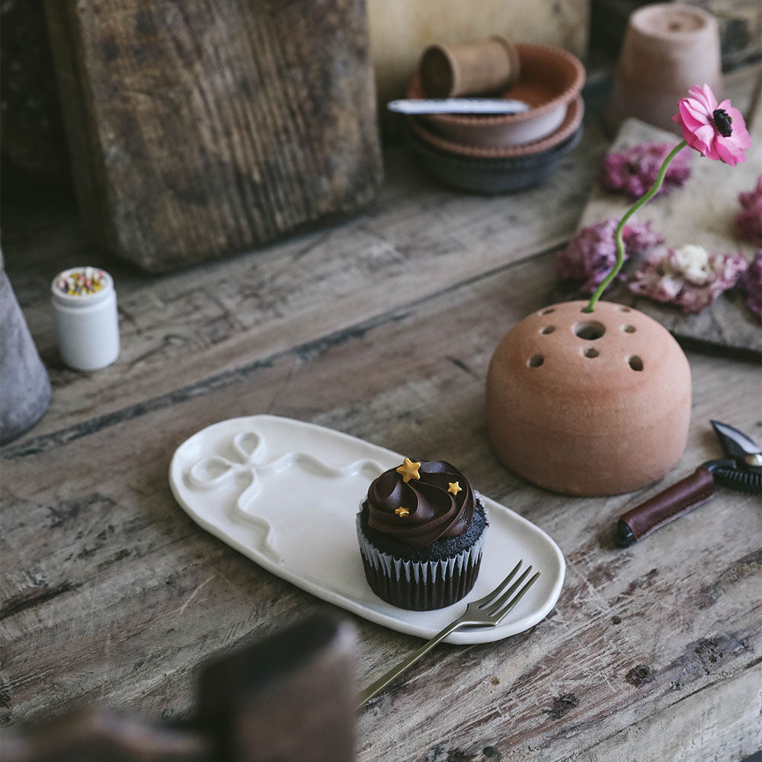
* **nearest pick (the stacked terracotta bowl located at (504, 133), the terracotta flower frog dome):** The terracotta flower frog dome
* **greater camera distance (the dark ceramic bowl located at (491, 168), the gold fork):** The dark ceramic bowl
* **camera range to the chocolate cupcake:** 67.6 centimetres
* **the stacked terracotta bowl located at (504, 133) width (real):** 12.6 centimetres
